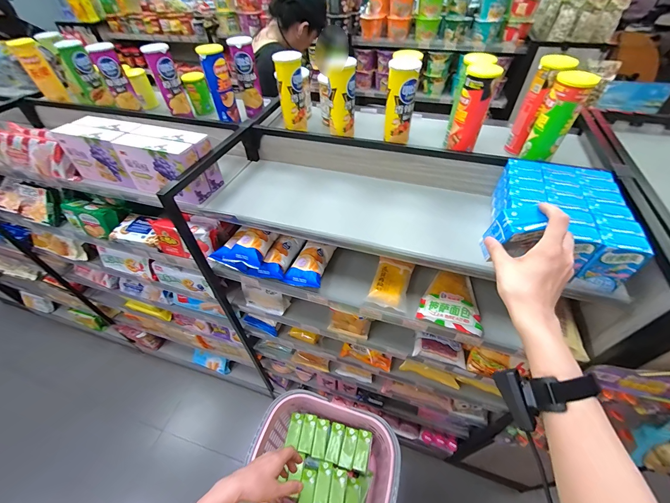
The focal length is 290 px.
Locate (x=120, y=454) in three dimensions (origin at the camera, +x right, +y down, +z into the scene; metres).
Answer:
(-1.079, 1.020, 1.448)

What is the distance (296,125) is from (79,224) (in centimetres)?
69.3

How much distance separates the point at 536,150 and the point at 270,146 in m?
0.683

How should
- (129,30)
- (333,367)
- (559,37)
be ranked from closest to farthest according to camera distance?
(333,367) < (559,37) < (129,30)

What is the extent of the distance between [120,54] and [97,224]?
1.789m

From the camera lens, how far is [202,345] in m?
1.362

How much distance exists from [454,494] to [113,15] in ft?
11.612

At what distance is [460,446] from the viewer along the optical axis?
120.7 centimetres

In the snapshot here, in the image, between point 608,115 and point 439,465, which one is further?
point 439,465

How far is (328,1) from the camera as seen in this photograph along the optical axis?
60.72 inches

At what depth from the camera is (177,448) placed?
4.968 feet

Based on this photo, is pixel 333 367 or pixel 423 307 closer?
pixel 423 307

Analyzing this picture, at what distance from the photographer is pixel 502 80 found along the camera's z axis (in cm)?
156.8

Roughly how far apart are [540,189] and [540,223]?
9.48 inches

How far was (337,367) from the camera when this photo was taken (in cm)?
111.3

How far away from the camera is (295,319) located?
0.889 m

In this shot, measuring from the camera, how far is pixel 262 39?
4.098 ft

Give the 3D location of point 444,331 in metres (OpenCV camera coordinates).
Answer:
(0.251, 0.185, 0.665)

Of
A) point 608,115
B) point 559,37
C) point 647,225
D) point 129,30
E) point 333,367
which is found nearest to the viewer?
point 647,225

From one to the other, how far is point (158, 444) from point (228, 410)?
36.0 centimetres

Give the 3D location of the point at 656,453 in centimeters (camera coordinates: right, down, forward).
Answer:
(63.0, 39.6, 56.5)

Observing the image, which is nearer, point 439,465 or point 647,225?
point 647,225

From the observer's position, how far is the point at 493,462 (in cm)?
119.8
